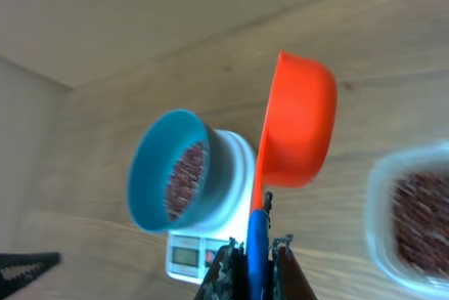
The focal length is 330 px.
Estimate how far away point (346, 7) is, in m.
0.48
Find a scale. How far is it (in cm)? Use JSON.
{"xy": [194, 242], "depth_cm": 48.3}
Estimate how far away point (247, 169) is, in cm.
45.6
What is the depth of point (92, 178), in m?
0.77
